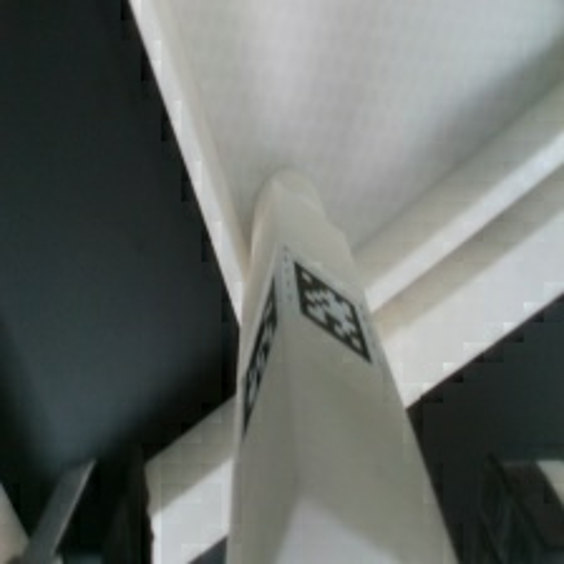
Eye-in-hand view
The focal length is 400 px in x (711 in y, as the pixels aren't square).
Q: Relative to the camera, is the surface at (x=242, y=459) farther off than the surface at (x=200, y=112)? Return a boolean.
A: False
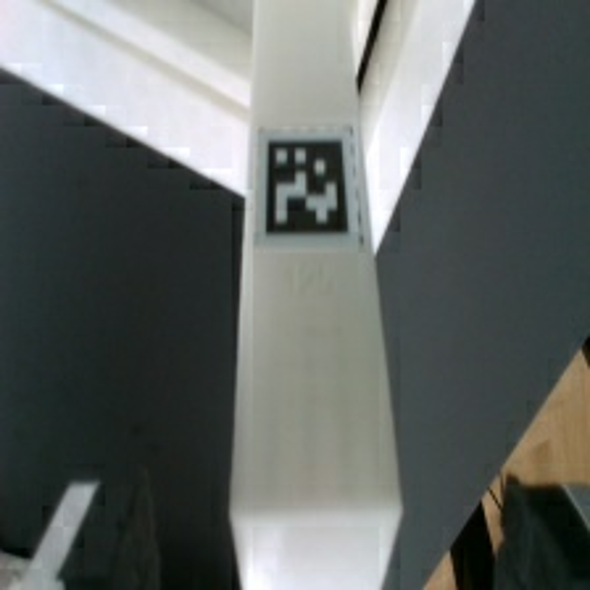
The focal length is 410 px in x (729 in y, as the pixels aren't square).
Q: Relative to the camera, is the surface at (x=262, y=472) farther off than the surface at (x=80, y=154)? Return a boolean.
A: False
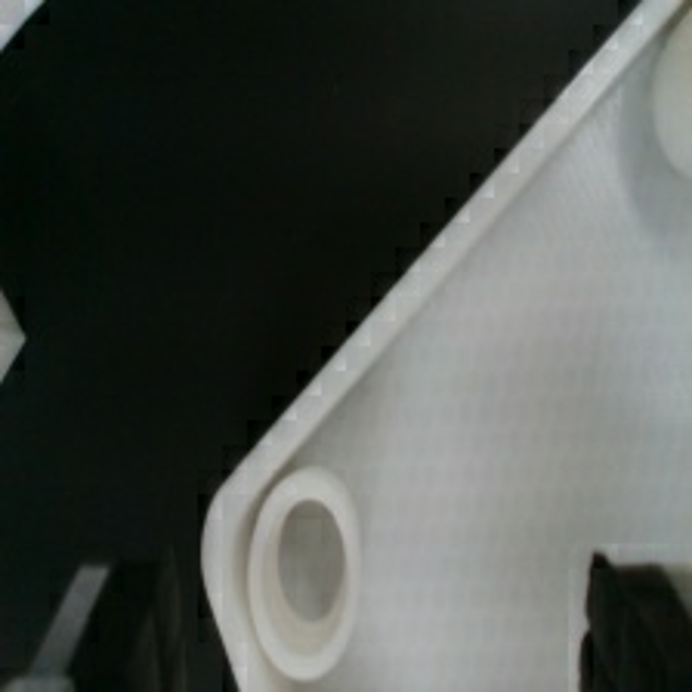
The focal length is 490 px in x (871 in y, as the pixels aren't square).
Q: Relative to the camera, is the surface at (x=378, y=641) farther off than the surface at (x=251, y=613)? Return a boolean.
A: True
